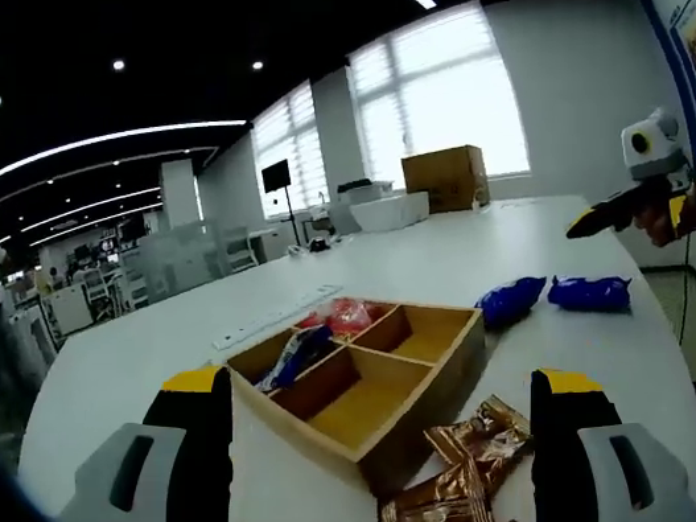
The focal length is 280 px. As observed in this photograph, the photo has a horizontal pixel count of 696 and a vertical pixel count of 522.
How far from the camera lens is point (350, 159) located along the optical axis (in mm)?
3114

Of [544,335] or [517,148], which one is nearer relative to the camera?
[544,335]

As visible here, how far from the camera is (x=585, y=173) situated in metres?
1.54

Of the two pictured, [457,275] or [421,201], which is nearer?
[457,275]

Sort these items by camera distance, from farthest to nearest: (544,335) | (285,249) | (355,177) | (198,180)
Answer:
(198,180)
(285,249)
(355,177)
(544,335)

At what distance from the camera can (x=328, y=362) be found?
246 mm

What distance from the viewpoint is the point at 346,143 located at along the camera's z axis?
3.08 m

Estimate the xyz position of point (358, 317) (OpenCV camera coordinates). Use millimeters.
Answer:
(12, 66, 320)

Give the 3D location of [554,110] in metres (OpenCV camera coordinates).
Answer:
(1.662, -1.225, 1.551)

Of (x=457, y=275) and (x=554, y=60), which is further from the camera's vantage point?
(x=554, y=60)

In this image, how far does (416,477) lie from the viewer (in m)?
0.14

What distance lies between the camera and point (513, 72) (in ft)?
5.44

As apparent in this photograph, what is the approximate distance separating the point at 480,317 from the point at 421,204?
1.31 metres

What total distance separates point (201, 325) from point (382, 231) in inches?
37.72

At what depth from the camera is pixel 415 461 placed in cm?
15.6

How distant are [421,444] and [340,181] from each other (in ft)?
10.99

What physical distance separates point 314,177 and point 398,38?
2.12m

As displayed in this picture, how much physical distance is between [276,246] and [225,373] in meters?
3.52

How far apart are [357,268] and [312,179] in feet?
10.68

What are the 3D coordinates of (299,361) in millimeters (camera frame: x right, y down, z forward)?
(-46, 91, 240)

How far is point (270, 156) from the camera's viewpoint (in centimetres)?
426.7

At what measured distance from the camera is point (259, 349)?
0.989 ft

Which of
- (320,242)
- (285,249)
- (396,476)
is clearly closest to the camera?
(396,476)
